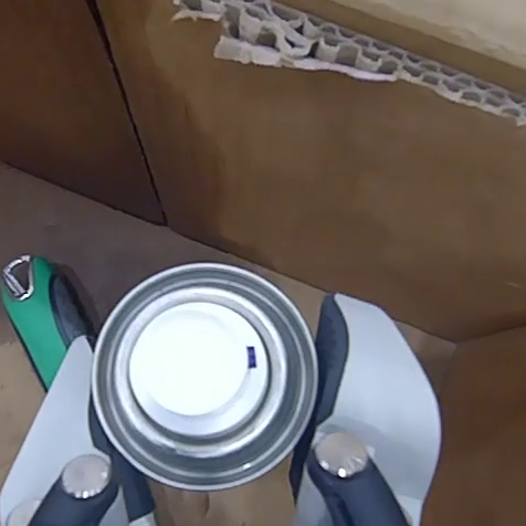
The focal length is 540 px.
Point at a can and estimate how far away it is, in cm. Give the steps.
Pixel: (204, 384)
Edges: (204, 263), (204, 490)
Size in the image = 490 − 263 = 227 px
Actual size ≈ 4.0 cm
Distance from the camera = focal length × actual size / size in the image = 540 × 4.0 / 227 = 9.5 cm
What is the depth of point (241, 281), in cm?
9.9
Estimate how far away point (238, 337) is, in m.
0.09
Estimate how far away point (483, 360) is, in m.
0.21
